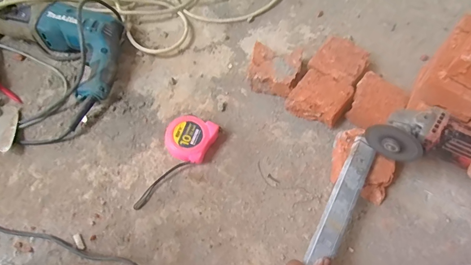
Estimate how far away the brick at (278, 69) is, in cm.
68.5
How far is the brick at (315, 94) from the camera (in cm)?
65.7
